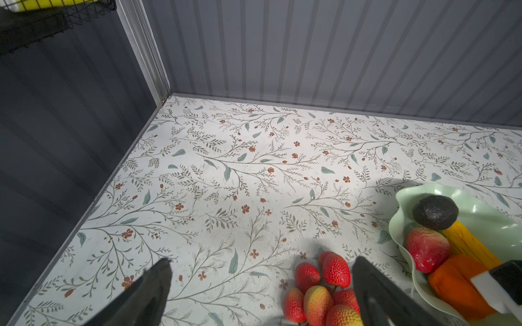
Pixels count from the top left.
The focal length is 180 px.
[request] With zero at the image's left edge, would a horizontal ruler reading at the red strawberry at (336, 274) exceed one at the avocado?
A) no B) yes
[reply] A)
[request] If you removed whichever of the red strawberry at (336, 274) or the avocado is further left in the image, which would remain?
A) the avocado B) the red strawberry
[reply] A)
